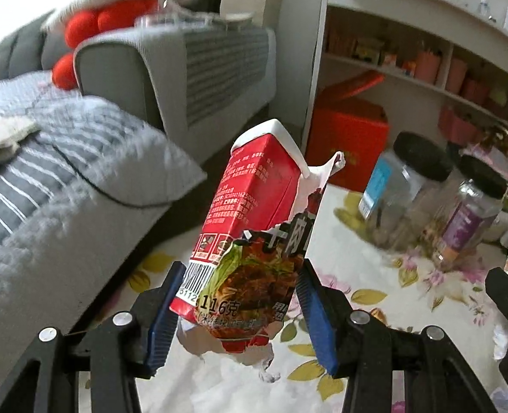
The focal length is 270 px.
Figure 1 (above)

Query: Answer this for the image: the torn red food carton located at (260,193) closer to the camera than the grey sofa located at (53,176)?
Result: Yep.
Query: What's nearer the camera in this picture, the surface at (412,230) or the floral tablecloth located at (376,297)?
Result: The floral tablecloth located at (376,297).
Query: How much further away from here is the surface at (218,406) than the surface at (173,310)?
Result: Roughly 11 cm.
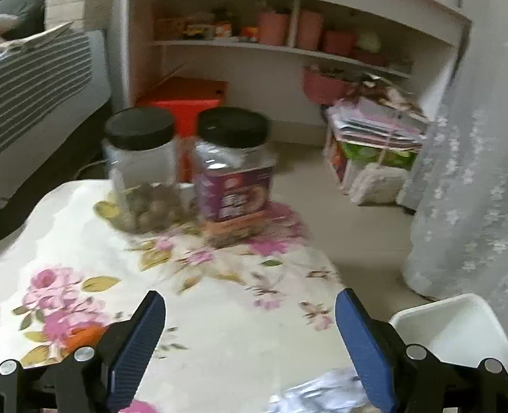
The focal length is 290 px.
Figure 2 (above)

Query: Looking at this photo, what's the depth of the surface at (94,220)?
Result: Roughly 40 cm.
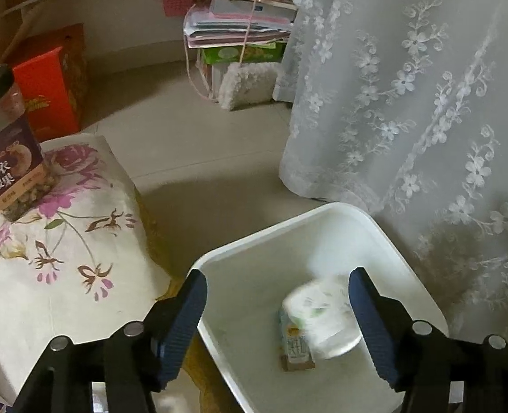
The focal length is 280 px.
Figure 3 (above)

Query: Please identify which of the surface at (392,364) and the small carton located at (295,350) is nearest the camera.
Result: The surface at (392,364).
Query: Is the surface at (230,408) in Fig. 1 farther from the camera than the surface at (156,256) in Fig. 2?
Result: Nope.
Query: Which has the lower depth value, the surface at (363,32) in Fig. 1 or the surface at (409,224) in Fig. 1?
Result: The surface at (409,224) in Fig. 1.
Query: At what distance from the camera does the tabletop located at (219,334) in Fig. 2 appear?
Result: Roughly 29 cm.
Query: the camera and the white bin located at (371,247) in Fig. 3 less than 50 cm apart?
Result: Yep.
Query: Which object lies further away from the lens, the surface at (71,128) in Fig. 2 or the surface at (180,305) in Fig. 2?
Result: The surface at (71,128) in Fig. 2.
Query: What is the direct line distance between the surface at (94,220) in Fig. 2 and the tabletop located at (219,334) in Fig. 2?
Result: Roughly 26 cm.
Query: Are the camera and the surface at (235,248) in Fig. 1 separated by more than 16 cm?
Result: Nope.
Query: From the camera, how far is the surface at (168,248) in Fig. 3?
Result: Roughly 55 cm.
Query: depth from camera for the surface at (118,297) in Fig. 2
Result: Roughly 30 cm.
